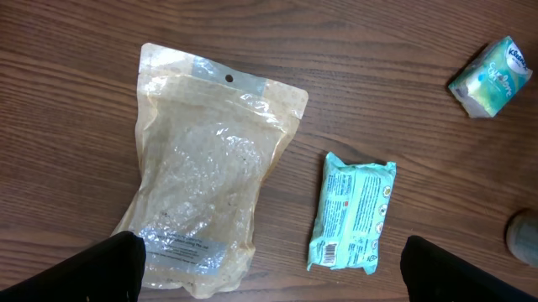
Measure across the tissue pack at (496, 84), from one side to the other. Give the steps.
Real size ≈ 5.6 cm
Edges: (474, 59), (510, 99)
Size in the image = √((510 − 474)² + (99 − 59)²) = 54 px
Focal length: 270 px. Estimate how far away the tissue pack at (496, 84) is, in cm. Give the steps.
Distance from the camera = focal length × real size / size in the image = 270 × 5.6 / 54 = 28.0 cm
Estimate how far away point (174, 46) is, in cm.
26.9
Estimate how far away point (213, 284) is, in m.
0.265
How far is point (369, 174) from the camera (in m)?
0.276
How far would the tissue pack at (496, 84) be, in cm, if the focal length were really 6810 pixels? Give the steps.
Distance from the camera = focal length × real size / size in the image = 6810 × 5.6 / 54 = 706.2 cm
